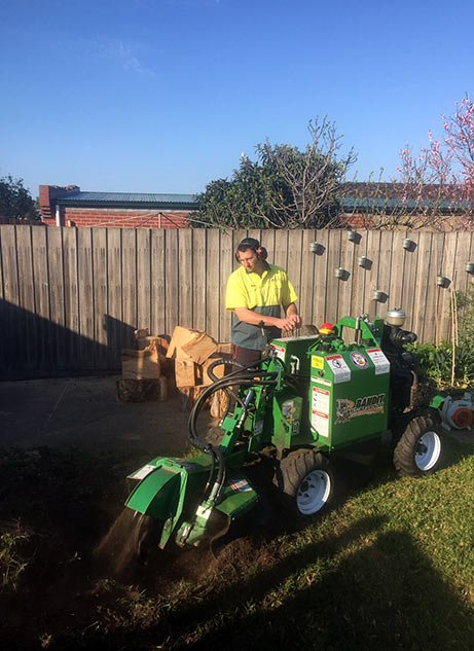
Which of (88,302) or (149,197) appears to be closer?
(88,302)

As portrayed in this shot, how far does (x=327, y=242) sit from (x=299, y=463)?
4.81 metres

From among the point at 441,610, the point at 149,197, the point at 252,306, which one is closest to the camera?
the point at 441,610

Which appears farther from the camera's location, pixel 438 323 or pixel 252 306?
pixel 438 323

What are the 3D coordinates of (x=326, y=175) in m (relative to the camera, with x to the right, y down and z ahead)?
(1.82, -3.06, 10.08)

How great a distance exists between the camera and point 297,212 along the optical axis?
10094 millimetres

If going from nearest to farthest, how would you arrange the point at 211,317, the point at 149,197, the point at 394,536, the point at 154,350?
1. the point at 394,536
2. the point at 154,350
3. the point at 211,317
4. the point at 149,197

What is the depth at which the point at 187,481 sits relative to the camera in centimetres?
294

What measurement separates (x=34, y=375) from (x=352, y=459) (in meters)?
4.88

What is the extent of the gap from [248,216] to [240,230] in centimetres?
452

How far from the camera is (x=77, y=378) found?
7230 millimetres

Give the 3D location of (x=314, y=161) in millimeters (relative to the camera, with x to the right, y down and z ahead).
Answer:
(1564, -3315, 10023)

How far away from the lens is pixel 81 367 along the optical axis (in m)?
7.43

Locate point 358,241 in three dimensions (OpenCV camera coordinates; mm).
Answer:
(1881, -1307, 7664)

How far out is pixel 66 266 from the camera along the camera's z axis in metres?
7.27

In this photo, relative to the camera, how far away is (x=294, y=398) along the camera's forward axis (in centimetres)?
361

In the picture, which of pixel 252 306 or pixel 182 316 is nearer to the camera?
pixel 252 306

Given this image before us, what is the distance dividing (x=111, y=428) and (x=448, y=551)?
3.46 metres

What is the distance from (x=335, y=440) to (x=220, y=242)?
441cm

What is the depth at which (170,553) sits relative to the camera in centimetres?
304

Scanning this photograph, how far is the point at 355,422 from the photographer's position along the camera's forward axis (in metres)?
3.78

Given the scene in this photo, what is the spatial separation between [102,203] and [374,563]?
17.4 metres

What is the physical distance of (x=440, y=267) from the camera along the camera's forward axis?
25.8 feet
